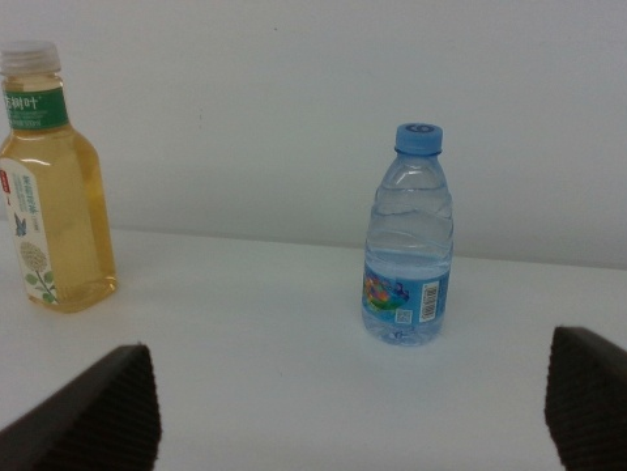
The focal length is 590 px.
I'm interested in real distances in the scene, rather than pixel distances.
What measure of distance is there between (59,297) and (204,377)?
5.89 inches

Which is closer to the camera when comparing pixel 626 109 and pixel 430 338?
pixel 430 338

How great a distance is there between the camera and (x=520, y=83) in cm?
58.5

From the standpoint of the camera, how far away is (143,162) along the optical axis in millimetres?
672

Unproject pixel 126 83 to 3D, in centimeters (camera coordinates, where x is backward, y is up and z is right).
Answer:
(-63.2, 16.1, -19.9)

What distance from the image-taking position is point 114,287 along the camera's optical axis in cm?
52.3

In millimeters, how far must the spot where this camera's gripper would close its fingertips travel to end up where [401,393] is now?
315

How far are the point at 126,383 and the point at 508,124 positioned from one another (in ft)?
1.870

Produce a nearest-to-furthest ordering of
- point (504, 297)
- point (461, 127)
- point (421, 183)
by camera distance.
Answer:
1. point (421, 183)
2. point (504, 297)
3. point (461, 127)

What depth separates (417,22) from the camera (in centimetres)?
57.2

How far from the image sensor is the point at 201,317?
495 millimetres

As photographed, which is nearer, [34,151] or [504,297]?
[34,151]

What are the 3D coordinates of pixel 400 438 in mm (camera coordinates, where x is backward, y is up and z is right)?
(-378, -130, 56)

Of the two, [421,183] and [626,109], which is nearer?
[421,183]

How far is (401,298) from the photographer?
0.446 metres

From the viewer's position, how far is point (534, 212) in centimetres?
64.4

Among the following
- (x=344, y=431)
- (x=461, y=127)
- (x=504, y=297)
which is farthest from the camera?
(x=461, y=127)

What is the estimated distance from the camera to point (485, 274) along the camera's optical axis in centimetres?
59.0

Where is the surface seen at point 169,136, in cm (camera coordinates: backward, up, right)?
(-65.5, 10.9, -15.9)

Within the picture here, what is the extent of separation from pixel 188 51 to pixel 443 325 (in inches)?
14.68

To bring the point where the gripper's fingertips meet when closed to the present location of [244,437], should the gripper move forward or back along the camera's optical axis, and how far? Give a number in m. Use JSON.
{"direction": "forward", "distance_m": 0.254}

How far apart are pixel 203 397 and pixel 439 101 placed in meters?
0.378

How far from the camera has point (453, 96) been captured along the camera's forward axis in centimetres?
60.0

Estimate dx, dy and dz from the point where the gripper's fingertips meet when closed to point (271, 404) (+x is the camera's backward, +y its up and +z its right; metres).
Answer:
(-0.282, -0.082, -0.038)

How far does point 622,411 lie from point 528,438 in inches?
12.79

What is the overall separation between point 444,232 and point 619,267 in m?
0.335

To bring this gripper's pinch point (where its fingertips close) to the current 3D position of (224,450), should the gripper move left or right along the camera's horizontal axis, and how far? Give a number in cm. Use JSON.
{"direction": "left", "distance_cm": 6.4}
